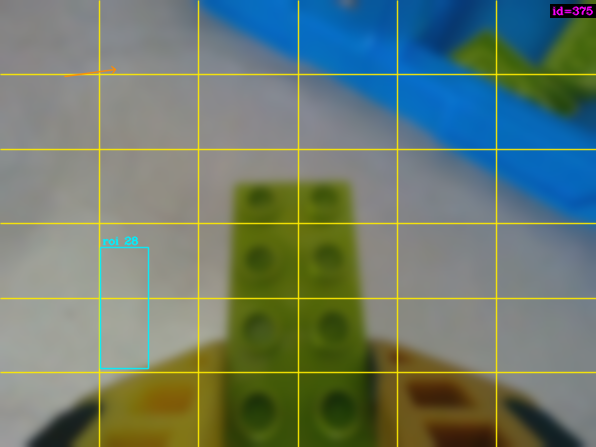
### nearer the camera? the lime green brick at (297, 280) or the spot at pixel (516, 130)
The lime green brick at (297, 280).

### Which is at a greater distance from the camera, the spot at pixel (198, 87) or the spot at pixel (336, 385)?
The spot at pixel (198, 87).

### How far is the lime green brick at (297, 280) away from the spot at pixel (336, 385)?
About 2.4 cm.

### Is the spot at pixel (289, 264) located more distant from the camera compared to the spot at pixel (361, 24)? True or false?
False.

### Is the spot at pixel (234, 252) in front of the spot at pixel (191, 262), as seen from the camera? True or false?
True.

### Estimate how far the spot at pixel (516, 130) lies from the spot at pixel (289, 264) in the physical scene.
About 11.6 cm.

